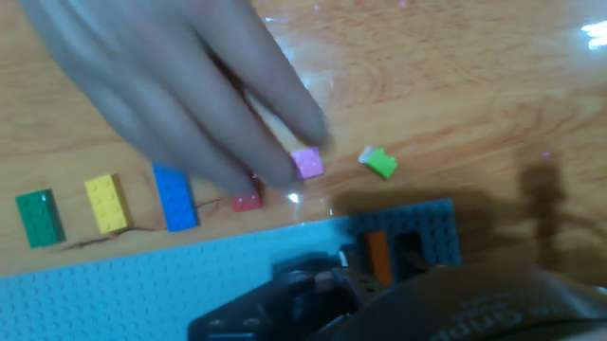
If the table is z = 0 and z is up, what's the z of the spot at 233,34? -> 91 mm
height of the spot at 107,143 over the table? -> 0 mm
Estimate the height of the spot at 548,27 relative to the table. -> 0 mm
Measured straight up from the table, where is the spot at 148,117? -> 77 mm
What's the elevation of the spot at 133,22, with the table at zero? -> 99 mm
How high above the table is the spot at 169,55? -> 93 mm
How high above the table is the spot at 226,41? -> 90 mm
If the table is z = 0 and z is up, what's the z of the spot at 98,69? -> 86 mm
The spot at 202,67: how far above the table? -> 87 mm
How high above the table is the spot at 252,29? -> 88 mm
